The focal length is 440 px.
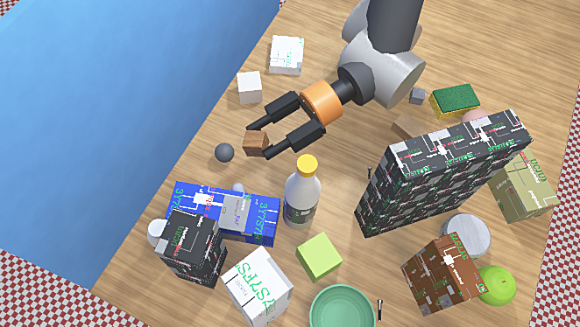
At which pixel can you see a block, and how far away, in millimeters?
(255, 142), 765 millimeters

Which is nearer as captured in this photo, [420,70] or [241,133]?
[420,70]

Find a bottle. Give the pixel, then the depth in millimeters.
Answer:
[301, 194], 689 millimeters

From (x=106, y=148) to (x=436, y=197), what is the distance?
724 mm

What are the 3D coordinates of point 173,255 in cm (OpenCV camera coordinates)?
(-16.2, 12.9, 61.3)

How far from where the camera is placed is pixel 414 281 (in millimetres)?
762

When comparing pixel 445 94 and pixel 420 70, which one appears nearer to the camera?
pixel 420 70

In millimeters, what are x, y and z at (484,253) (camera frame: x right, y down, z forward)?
(348, 160, 795)

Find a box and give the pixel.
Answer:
[230,212]

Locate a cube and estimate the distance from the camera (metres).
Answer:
[417, 96], 0.941 metres

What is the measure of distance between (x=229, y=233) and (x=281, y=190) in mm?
145

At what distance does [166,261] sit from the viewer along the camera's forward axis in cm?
66.4

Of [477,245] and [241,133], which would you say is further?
[241,133]

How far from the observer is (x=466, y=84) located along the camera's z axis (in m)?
0.952

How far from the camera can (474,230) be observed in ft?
2.653

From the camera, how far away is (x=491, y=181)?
87.1 centimetres

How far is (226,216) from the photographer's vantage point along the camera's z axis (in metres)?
0.765

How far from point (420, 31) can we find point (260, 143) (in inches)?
15.83

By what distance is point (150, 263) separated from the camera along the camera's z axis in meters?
0.793

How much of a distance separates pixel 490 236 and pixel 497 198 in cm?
9.8

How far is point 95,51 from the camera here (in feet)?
2.703
